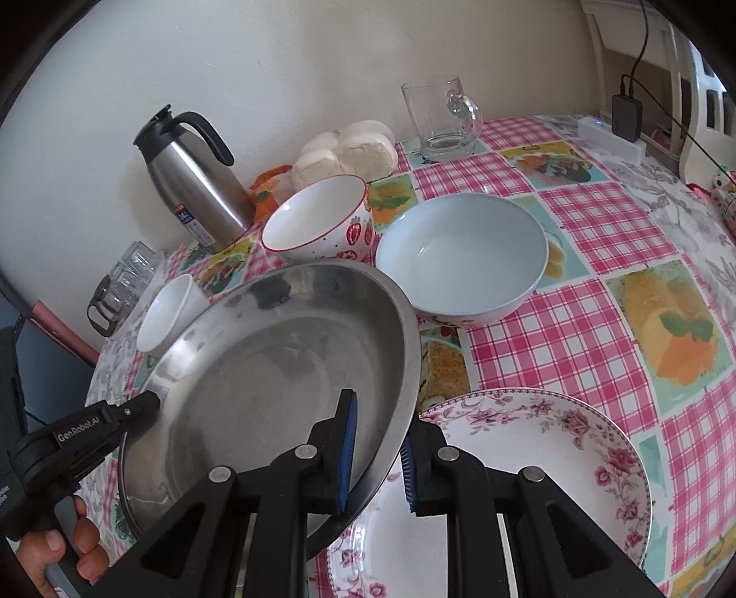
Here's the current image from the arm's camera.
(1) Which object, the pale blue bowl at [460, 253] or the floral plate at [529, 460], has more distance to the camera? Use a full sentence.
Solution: Depth comparison of the pale blue bowl at [460, 253] and the floral plate at [529, 460]: the farther is the pale blue bowl.
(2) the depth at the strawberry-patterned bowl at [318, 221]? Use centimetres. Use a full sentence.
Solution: The strawberry-patterned bowl at [318, 221] sits 29.6 centimetres from the camera.
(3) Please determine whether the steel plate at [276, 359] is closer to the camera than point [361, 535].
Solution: No
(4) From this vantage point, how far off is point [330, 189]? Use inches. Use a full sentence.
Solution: Point [330, 189] lies at roughly 11.0 inches from the camera.
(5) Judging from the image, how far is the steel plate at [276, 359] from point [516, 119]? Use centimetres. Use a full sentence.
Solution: The distance of the steel plate at [276, 359] from point [516, 119] is about 51.9 centimetres.
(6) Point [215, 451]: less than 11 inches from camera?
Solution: Yes
